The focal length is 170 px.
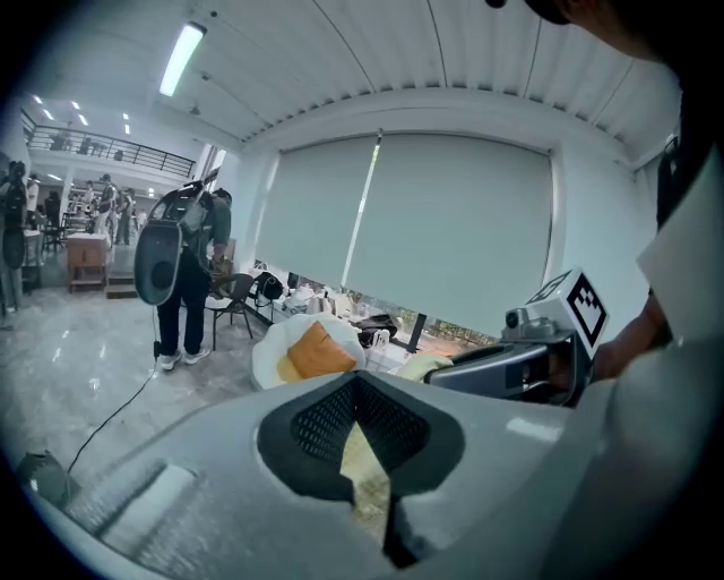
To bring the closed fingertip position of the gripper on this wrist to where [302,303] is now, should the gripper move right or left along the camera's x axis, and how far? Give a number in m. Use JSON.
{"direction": "left", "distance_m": 0.590}

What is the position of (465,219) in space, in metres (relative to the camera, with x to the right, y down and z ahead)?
(0.895, -0.571, 1.246)

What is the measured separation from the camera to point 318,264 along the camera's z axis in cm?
189.3

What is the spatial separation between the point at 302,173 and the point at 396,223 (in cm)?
154.4

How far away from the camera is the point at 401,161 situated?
4.783ft

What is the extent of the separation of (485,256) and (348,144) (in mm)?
1933

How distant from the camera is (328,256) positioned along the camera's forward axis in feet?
6.010

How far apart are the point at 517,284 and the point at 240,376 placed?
235.7cm

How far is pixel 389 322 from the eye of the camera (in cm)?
162.3

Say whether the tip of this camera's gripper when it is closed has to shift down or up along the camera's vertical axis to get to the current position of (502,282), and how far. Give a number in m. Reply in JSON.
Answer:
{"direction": "up", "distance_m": 0.089}

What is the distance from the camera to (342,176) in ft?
5.724

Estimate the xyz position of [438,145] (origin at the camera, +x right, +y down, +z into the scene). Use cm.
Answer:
(77.1, -137.4, 129.0)

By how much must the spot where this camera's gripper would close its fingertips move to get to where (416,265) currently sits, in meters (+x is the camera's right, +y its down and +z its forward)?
(0.497, -0.240, 1.327)

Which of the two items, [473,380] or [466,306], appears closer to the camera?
[473,380]

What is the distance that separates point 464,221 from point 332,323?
1.434 metres

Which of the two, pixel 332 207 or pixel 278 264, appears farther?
pixel 278 264

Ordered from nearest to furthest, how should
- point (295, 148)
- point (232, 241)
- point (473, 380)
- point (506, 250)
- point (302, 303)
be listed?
point (473, 380) < point (506, 250) < point (302, 303) < point (295, 148) < point (232, 241)

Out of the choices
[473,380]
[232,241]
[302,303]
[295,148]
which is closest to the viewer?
[473,380]

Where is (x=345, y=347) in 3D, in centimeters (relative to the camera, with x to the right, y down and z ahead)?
(-10.7, 48.4, 132.8)

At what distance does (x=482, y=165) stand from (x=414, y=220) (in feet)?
2.721

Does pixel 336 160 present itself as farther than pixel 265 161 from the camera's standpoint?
No

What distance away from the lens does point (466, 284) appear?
1262 mm

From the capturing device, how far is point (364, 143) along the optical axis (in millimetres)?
1617

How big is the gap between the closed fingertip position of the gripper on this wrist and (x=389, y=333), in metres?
1.419

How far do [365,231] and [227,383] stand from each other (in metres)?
1.788

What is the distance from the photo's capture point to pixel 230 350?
1.369 meters

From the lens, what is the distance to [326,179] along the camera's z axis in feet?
6.030
